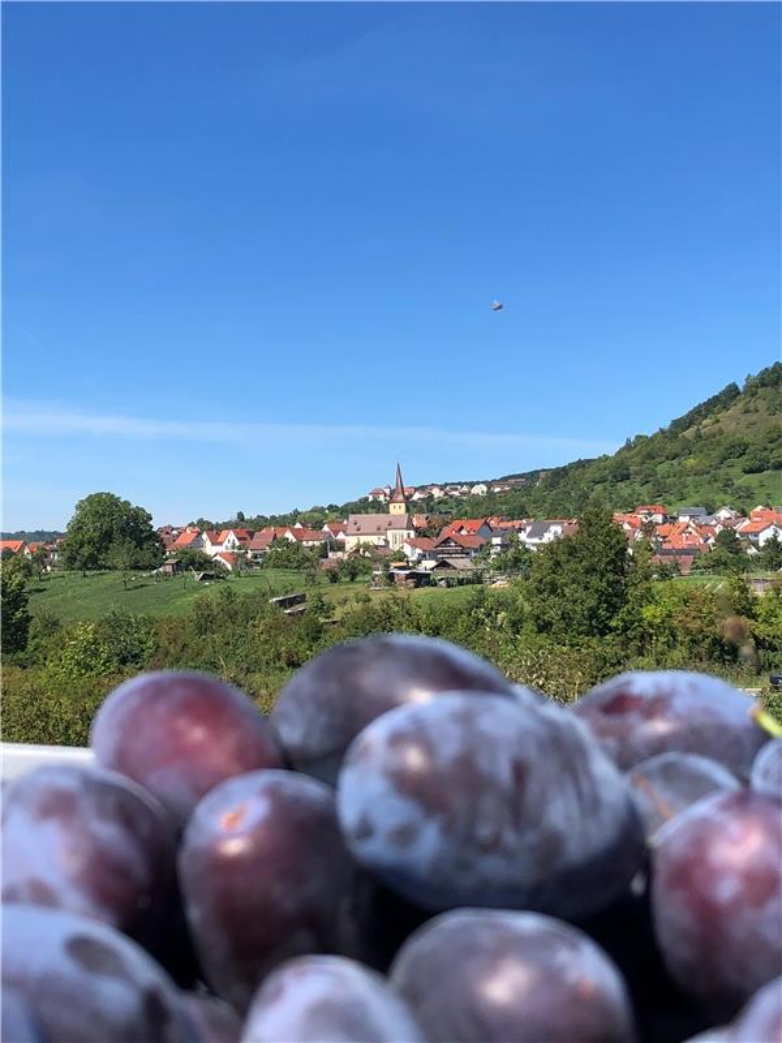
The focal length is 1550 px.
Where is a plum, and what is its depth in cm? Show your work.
Position in the image: (488, 807)
Edge pixels: (339, 776), (641, 841)
Size in the image = √((641 − 339)² + (841 − 776)²) = 309 px
True size ≈ 4.3 cm
Distance = focal length × true size ÷ size in the image = 1550 × 4.3 ÷ 309 = 21.6 cm
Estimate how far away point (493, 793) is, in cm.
21.6
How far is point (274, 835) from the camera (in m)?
0.216
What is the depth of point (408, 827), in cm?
21.6
